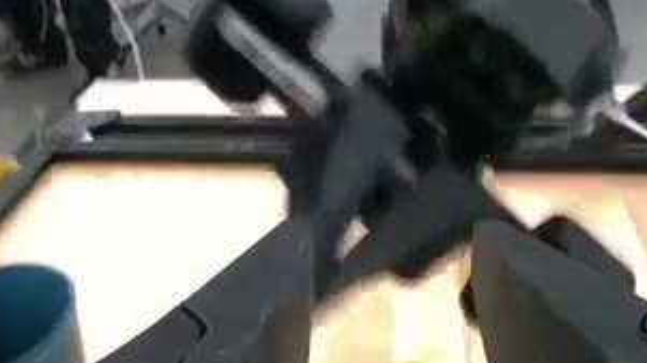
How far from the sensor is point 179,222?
59.6cm

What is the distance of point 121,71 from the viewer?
8.708ft

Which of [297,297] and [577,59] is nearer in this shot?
[297,297]

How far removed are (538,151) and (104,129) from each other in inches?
16.81

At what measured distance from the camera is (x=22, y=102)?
275.6cm

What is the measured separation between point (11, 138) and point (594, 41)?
8.456 feet

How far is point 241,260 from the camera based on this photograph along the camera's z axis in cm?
9.0

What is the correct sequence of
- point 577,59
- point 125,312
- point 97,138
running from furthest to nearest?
point 97,138 > point 125,312 > point 577,59

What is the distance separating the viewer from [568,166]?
61.7cm

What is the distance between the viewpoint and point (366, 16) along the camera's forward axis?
3.195 metres

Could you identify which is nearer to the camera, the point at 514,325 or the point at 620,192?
the point at 514,325

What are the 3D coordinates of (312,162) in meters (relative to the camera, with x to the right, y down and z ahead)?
(-0.004, -0.007, 0.256)

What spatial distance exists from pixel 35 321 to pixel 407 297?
0.249 m

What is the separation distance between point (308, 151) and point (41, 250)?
1.293ft

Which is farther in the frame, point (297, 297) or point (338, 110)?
point (338, 110)

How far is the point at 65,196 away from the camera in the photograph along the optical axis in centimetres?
63.8

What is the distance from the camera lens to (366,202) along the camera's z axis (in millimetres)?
263

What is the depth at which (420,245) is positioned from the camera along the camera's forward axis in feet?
0.784

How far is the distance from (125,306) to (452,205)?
342 mm

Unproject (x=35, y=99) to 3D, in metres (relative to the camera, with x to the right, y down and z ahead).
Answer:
(-1.149, -0.328, 2.769)

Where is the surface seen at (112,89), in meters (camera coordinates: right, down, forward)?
(-0.244, -0.108, 0.804)

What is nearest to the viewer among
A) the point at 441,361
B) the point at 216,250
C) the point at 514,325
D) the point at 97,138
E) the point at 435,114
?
the point at 514,325

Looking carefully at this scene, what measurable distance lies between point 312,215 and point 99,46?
2.503 m
